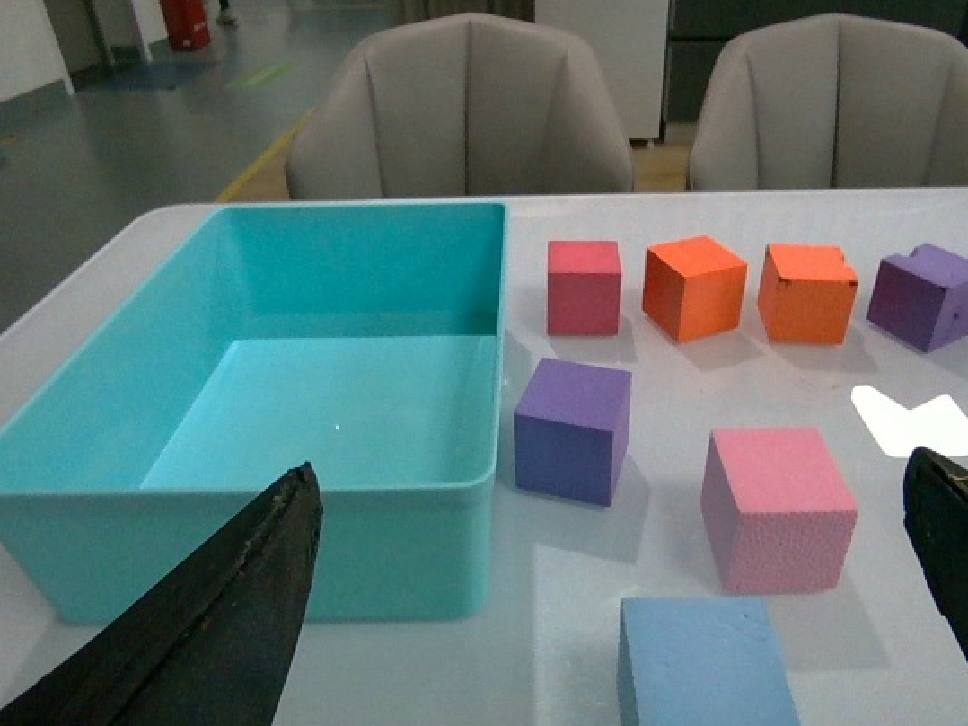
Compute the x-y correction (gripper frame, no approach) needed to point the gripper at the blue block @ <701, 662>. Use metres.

right by 0.059 metres and down by 0.188 metres

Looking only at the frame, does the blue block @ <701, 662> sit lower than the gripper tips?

yes

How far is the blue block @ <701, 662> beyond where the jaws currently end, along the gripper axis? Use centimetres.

around 9.2 centimetres

